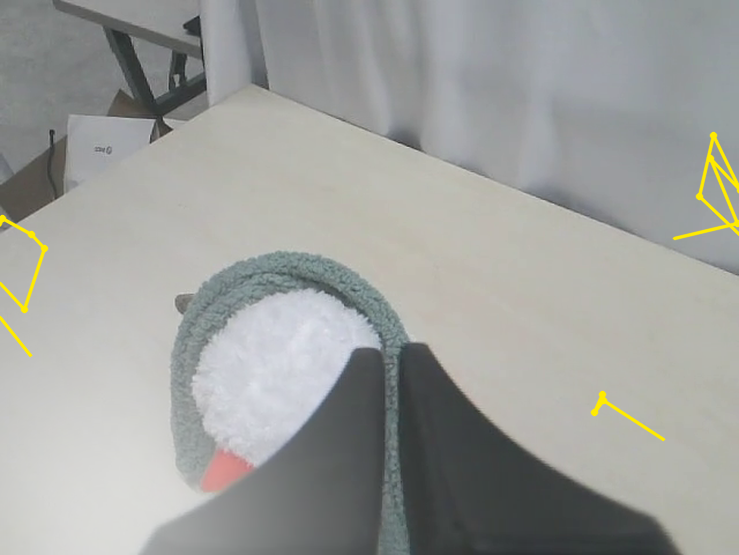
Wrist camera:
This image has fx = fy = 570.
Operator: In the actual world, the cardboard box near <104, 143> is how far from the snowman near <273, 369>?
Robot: Roughly 1173 millimetres.
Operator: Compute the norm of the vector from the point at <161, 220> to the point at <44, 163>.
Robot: Roughly 869 millimetres.
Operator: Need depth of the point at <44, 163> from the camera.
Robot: Roughly 1314 millimetres.
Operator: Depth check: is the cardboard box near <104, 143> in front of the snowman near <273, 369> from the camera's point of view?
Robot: No.
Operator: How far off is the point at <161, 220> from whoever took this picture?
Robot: Roughly 632 millimetres.
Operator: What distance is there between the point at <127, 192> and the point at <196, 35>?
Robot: Roughly 414 millimetres.
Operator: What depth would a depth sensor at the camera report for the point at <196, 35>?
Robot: Roughly 960 millimetres.
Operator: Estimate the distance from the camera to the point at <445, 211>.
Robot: Roughly 624 millimetres.
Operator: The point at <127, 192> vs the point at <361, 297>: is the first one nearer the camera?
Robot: No.
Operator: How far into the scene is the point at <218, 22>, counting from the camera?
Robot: Roughly 733 millimetres.
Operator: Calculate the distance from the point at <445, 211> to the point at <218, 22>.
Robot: Roughly 386 millimetres.
